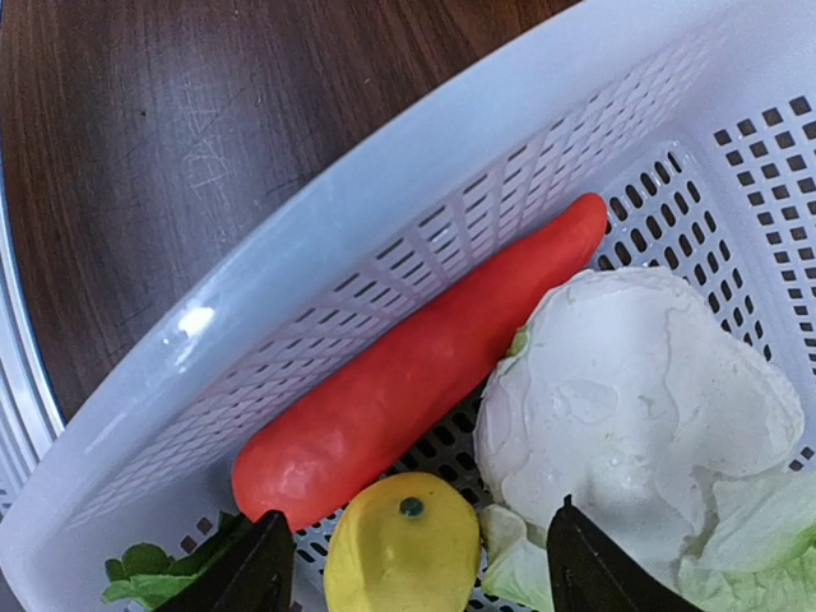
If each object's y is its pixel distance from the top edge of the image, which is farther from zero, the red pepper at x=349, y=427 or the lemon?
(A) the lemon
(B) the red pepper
A
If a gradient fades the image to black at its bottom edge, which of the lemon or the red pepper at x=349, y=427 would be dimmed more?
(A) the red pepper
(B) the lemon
B
